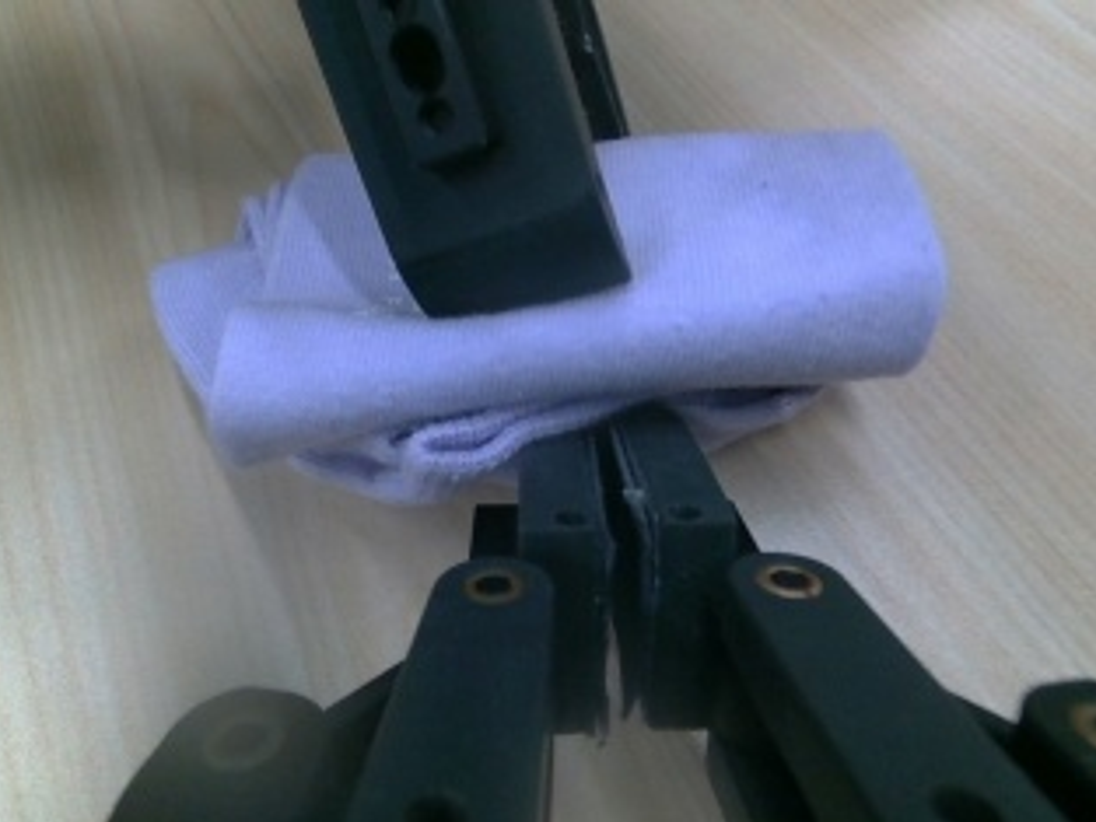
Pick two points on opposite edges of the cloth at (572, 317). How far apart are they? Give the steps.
Physical span ≈ 9.6 cm
Opposite edges: (168, 340), (944, 296)
Span in the image = √((944 − 168)² + (340 − 296)²) = 777 px
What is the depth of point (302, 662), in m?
0.11
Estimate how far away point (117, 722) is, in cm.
10.6
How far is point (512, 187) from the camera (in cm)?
7.9
